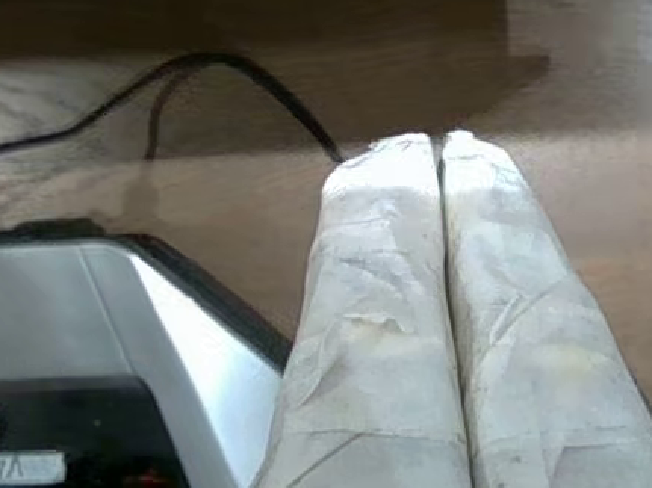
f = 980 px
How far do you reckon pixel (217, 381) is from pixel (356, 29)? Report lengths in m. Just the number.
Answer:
0.354
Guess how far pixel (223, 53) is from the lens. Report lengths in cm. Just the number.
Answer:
85.1
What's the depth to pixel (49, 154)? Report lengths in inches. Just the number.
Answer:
34.6
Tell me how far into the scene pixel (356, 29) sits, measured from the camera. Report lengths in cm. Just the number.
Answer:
83.3
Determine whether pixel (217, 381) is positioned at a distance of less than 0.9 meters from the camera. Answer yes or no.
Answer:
yes
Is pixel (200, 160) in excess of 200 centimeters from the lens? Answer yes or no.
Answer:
no
